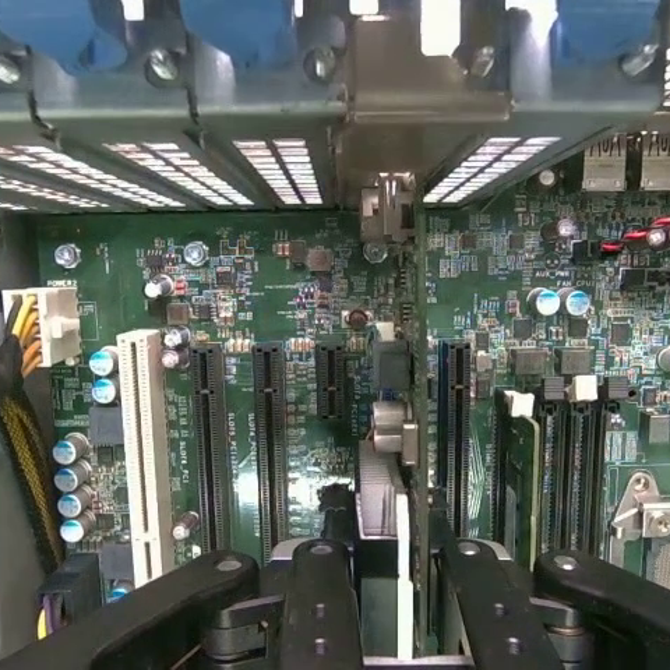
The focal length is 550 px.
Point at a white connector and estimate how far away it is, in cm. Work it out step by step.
Location: (56, 303)
Edges: (38, 288), (46, 366)
Size in pixels = sqrt((46 - 38)^2 + (366 - 288)^2) = 78 px
True size: about 2.3 cm
Depth = focal length * true size / size in pixels = 550 * 2.3 / 78 = 16.2 cm
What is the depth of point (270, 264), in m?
0.182
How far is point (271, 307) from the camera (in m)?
0.183
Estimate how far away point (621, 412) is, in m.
0.190
